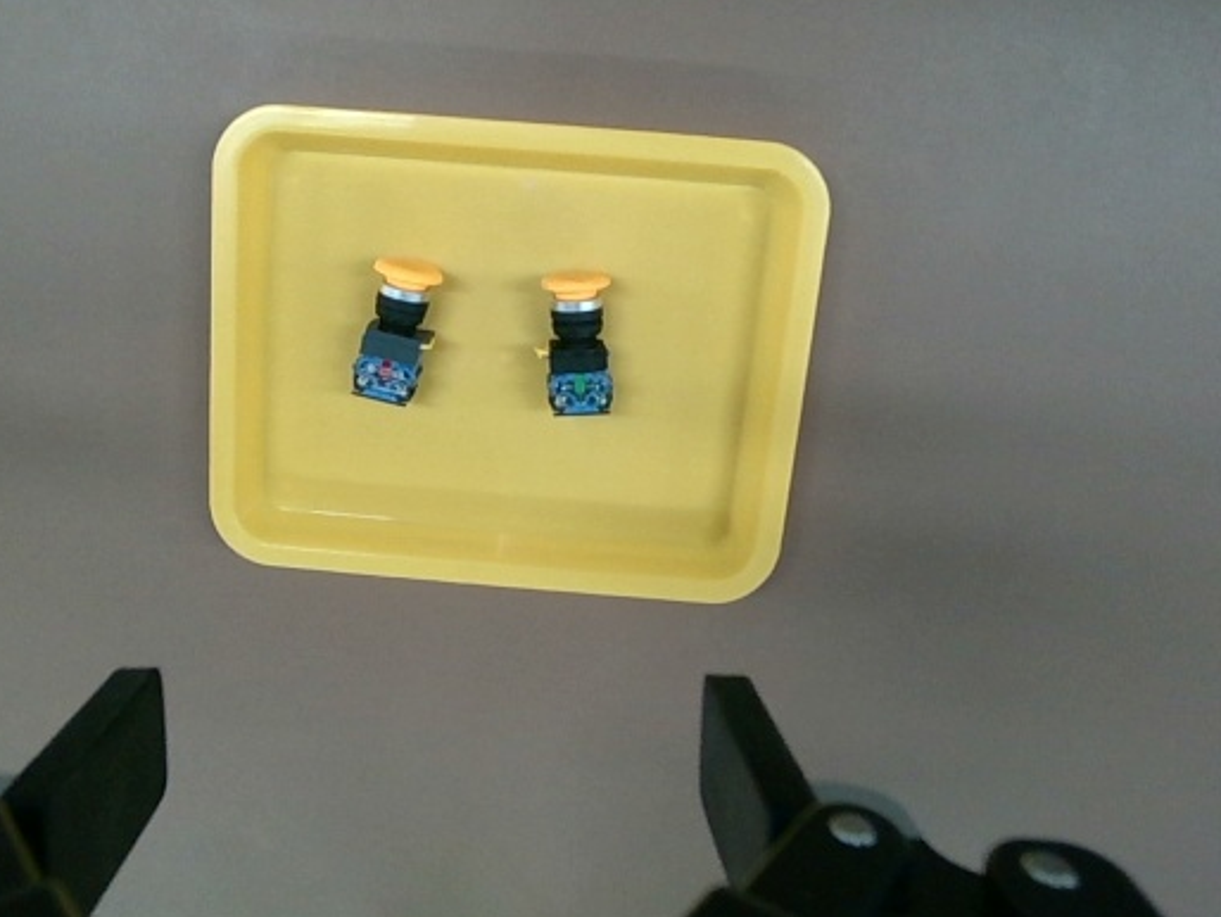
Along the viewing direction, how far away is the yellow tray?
The depth is 559 millimeters.
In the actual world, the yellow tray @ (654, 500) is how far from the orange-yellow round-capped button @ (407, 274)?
I'd say 202 millimeters.
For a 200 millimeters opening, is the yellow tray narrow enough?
No
